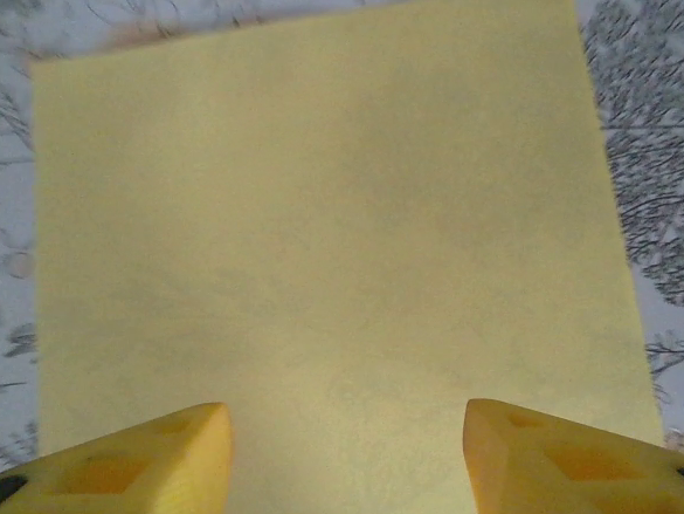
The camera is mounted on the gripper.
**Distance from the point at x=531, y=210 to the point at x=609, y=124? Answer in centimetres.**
3.9 centimetres.

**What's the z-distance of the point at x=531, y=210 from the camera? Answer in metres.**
0.146 metres.

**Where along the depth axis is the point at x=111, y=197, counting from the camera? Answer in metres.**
0.160 metres.

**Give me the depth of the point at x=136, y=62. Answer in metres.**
0.166 metres.

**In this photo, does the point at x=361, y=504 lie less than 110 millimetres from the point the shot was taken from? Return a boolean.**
False

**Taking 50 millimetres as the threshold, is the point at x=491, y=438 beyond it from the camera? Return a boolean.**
True

